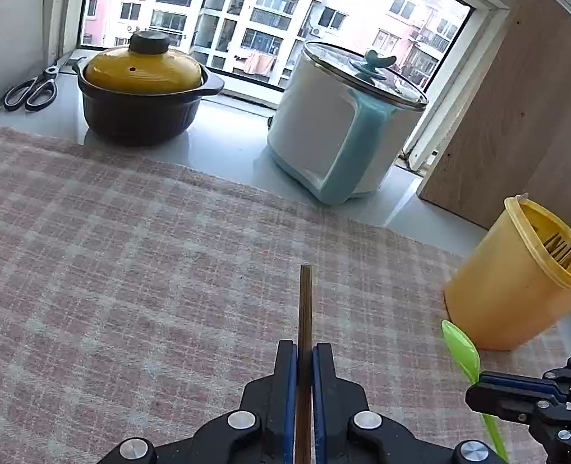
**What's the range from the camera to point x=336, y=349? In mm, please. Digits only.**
272

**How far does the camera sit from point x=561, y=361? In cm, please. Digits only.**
35.5

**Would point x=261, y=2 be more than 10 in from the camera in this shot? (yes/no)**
yes

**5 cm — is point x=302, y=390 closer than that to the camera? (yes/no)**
no

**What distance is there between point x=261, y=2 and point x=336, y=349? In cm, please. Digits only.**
51.6

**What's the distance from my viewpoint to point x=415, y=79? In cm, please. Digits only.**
53.4

